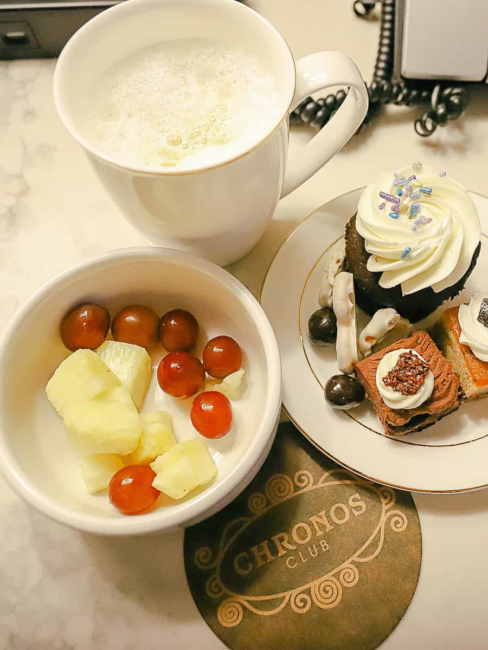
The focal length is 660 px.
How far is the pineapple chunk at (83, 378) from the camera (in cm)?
25.1
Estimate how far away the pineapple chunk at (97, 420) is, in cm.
24.8
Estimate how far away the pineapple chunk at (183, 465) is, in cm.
24.7
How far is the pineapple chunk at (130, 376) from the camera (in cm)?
27.4
